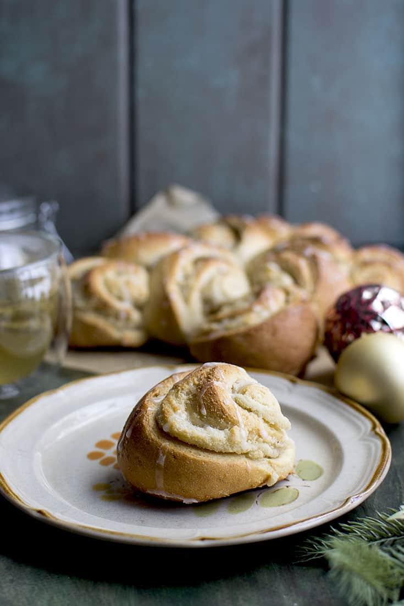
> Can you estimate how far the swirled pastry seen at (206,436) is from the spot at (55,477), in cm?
10 cm
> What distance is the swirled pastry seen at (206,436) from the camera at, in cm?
59 cm
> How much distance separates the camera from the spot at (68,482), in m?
0.63 m
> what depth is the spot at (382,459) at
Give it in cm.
62 cm
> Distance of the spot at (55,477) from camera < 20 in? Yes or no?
No
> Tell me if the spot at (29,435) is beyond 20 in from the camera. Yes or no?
Yes
